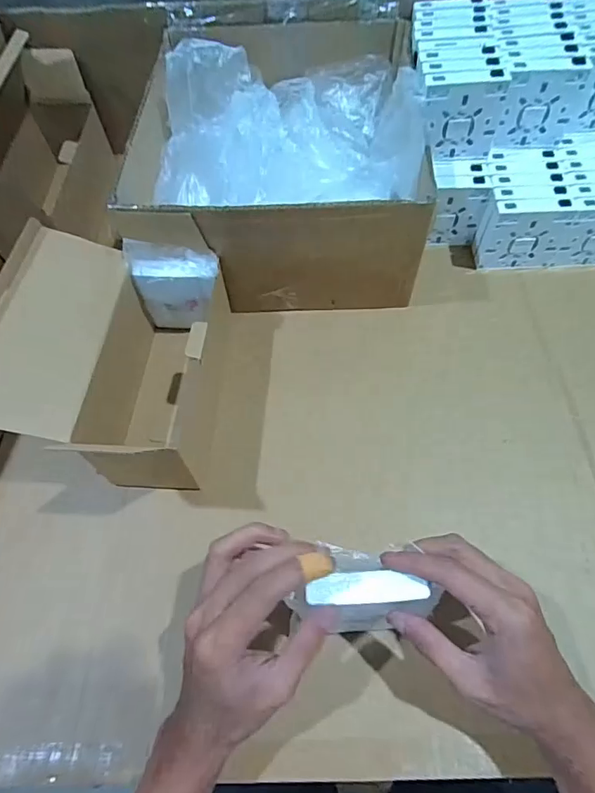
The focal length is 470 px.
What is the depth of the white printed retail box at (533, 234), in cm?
55.3
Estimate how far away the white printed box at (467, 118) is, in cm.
51.9
